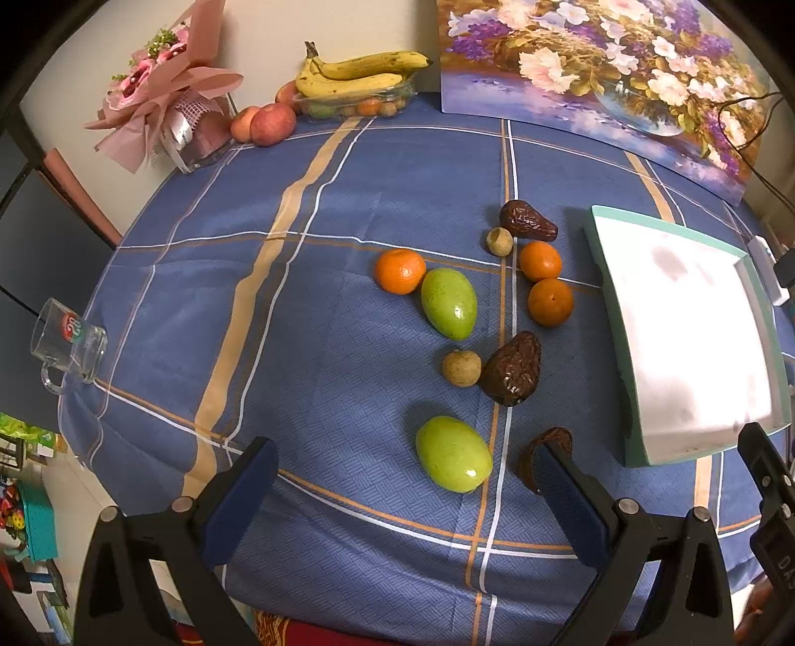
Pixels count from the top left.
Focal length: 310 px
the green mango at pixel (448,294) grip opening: 1.4 in
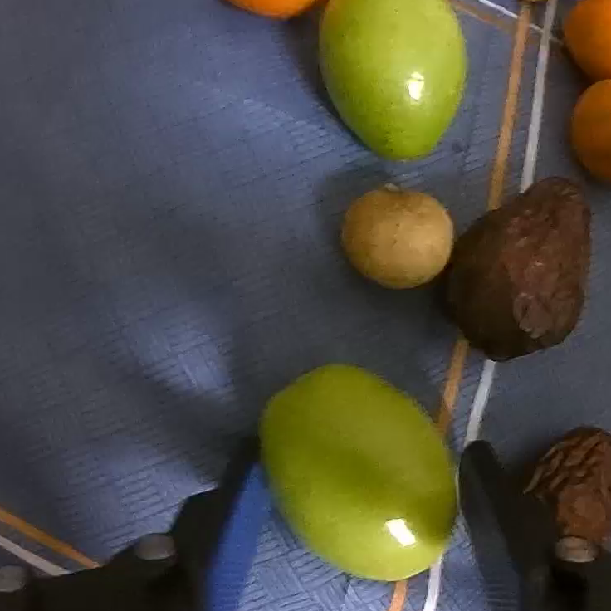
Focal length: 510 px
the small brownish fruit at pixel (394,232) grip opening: 1.0 in
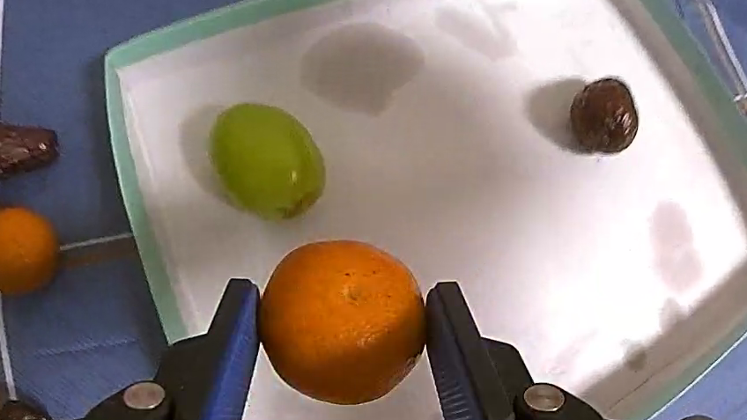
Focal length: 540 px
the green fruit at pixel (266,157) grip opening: 1.4 in
